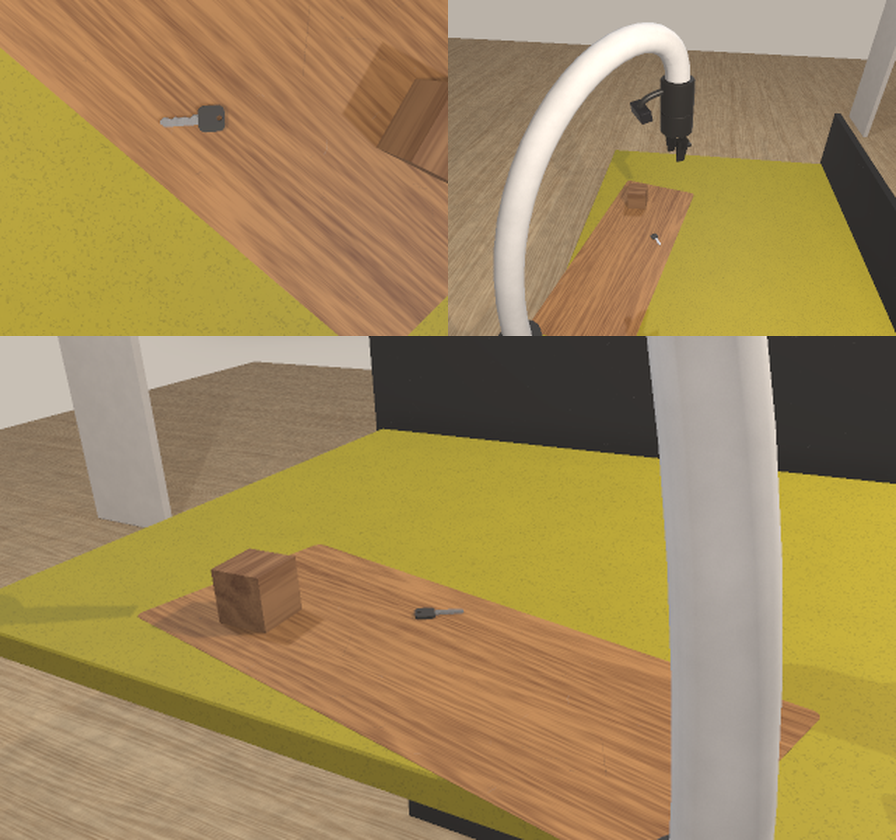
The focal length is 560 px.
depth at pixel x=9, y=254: 403mm
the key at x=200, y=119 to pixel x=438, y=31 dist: 177mm
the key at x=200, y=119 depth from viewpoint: 400mm
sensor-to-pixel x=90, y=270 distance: 414mm
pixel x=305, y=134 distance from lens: 416mm
